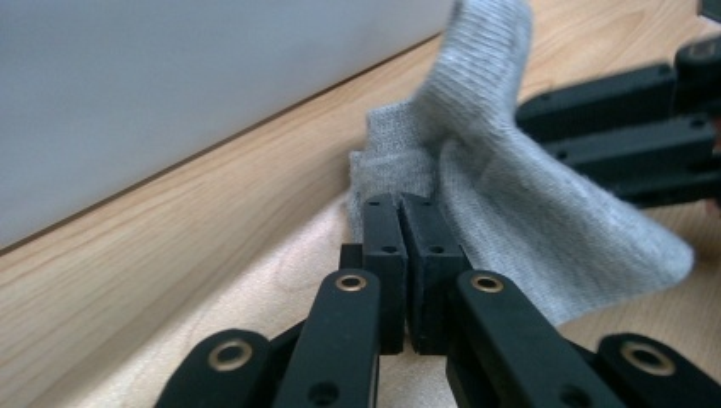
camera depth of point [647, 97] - 97 millimeters
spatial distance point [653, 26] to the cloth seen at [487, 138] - 279 millimeters
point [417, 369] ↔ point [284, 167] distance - 79 millimeters
